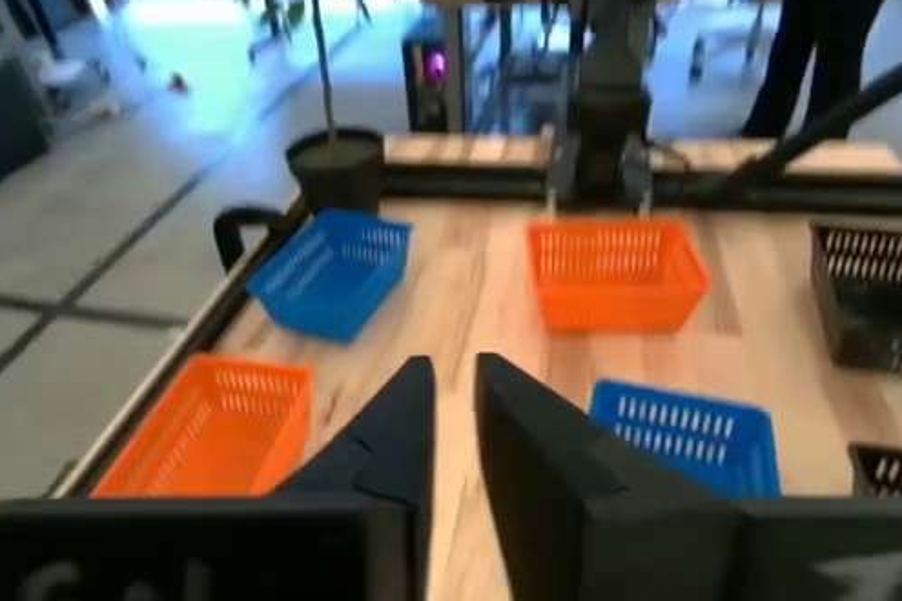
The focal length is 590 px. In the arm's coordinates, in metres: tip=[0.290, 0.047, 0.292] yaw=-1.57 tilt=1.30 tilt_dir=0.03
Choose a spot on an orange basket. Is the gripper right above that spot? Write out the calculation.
Orange basket: pixel (219, 438)
Spot straight below the gripper: below the picture
Offset right in the picture ≈ -0.184 m
Offset up in the picture ≈ 0.238 m
Picture right, in the arm's axes = (cos(yaw), sin(yaw)) = (cos(-1.57), sin(-1.57)) = (0.001, -1.000)
Picture up, in the arm's axes = (-sin(yaw), cos(yaw)) = (1.000, 0.001)
Move = offset right · picture right + offset up · picture up = -0.184 · (0.001, -1.000) + 0.238 · (1.000, 0.001) = (0.238, 0.184) m
New position = tip + move = (0.290, 0.047) + (0.238, 0.184) = (0.528, 0.231) m
Length of the move = √(0.238² + 0.184²) = 0.301 m
Lined up (within 0.02 m)? 0.301 ≥ 0.02, so no
